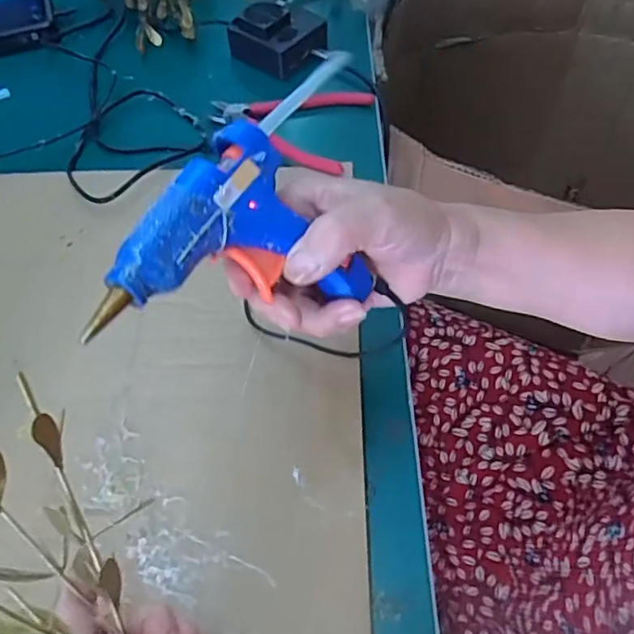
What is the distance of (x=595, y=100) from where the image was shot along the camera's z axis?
104.4cm

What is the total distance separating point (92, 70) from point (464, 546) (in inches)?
23.07

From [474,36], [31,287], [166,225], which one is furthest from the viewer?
[474,36]

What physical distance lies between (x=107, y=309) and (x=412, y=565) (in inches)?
9.14

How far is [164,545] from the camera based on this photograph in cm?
35.9

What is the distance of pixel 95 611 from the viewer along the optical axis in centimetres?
27.8

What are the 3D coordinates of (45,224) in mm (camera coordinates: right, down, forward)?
(-226, -78, 508)

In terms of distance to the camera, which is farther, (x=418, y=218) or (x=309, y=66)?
(x=309, y=66)

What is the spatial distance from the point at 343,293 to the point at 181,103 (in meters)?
0.375

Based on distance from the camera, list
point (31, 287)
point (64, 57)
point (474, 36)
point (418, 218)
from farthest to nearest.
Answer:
point (474, 36) > point (64, 57) > point (31, 287) > point (418, 218)

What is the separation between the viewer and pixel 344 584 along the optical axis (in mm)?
346

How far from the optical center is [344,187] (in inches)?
12.07

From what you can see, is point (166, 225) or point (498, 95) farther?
point (498, 95)

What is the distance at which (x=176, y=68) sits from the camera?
0.642 m

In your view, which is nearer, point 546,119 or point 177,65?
point 177,65

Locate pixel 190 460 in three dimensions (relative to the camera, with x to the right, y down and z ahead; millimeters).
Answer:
(-79, 90, 389)

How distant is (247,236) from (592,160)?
3.326 ft

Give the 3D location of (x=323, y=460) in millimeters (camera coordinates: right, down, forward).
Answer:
(4, 88, 380)

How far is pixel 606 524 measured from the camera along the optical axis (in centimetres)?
41.3

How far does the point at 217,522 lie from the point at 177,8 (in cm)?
56.1

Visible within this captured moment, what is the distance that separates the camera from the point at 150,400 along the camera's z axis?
1.349 ft

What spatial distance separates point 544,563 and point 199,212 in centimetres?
38.1

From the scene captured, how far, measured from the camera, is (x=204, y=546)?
35.8 cm
